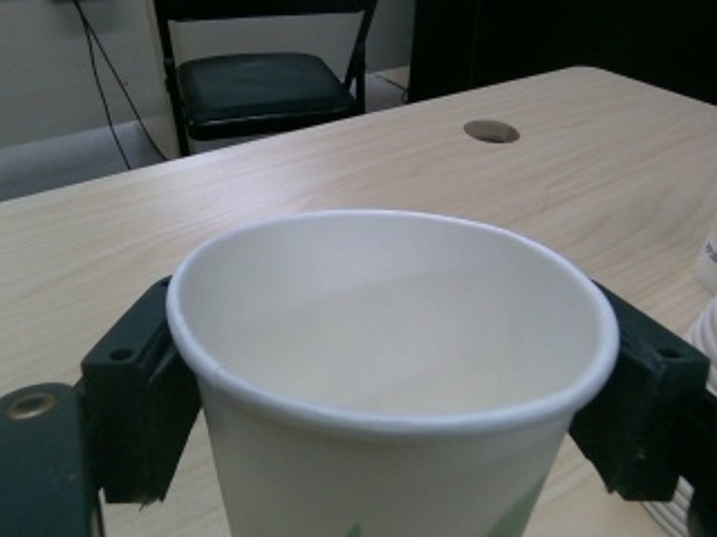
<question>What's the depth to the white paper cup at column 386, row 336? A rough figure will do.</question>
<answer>The white paper cup at column 386, row 336 sits about 0.11 m away.</answer>
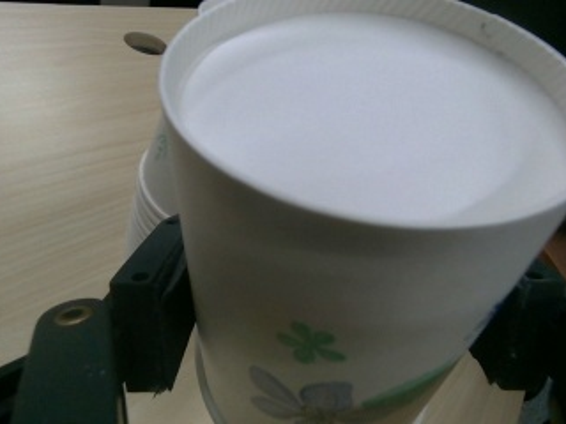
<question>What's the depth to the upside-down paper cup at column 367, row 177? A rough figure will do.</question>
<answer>The upside-down paper cup at column 367, row 177 sits about 0.05 m away.</answer>
